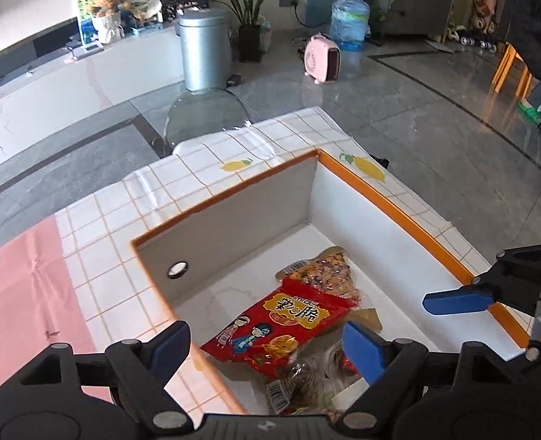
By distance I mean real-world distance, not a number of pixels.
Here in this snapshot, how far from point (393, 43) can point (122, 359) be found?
291.7cm

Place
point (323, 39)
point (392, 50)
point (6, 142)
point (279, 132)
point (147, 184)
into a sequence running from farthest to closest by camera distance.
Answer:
point (392, 50), point (323, 39), point (6, 142), point (279, 132), point (147, 184)

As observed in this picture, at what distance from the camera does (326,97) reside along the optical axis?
1.468m

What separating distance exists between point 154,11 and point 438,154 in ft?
4.949

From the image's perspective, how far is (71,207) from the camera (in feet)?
1.311

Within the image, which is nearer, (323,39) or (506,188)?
(506,188)

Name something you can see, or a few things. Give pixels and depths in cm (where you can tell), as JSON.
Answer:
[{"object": "red noodle-snack packet", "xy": [278, 328], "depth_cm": 26.0}, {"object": "white tiled tablecloth", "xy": [196, 189], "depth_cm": 42.6}, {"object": "pink cloth", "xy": [5, 307], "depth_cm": 28.9}, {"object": "metal bin", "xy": [204, 55], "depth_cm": 132.8}, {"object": "clear chair", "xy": [204, 111]}]

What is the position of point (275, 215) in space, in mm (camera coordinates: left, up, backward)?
(-5, 5, -346)

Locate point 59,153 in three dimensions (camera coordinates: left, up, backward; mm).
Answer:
(904, 308, -1158)

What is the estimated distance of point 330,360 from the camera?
9.77 inches

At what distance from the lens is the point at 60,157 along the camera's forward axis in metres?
1.141

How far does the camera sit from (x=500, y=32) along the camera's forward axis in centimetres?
309.3

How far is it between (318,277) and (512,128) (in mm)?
2044

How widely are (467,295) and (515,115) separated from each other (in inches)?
93.45

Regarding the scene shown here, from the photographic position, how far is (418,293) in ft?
0.994

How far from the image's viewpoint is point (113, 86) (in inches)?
52.31

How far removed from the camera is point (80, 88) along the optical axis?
1220 mm

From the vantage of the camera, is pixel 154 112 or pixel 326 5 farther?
pixel 326 5
